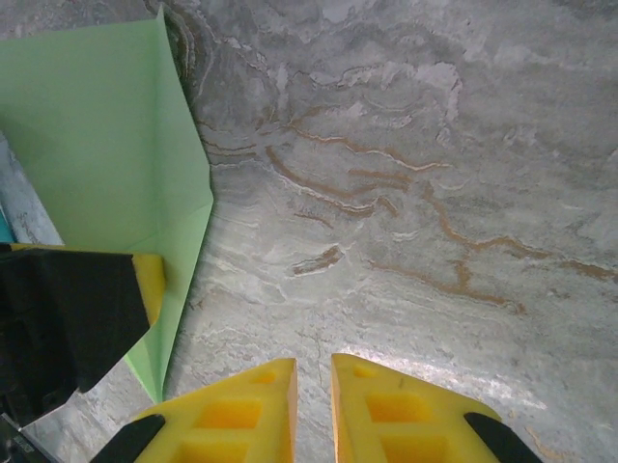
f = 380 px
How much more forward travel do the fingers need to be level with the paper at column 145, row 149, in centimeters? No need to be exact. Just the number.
13
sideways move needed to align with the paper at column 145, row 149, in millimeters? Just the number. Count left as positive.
+87
